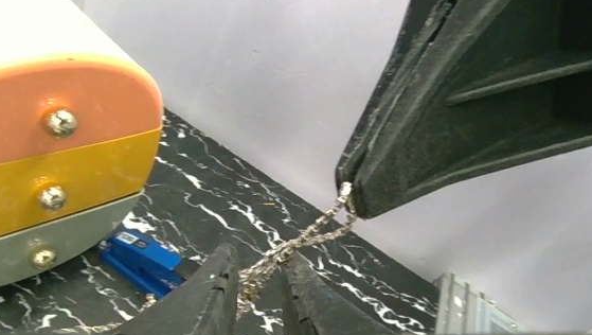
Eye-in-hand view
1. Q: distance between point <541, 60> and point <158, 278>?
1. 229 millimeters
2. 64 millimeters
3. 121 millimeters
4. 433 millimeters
4
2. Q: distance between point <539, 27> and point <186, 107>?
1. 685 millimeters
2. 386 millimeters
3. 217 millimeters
1
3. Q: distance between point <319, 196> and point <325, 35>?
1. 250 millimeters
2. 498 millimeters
1
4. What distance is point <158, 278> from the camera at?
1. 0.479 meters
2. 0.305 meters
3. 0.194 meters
1
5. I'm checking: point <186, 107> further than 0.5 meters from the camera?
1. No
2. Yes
2
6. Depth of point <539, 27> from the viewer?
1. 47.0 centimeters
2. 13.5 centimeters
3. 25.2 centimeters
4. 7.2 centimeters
2
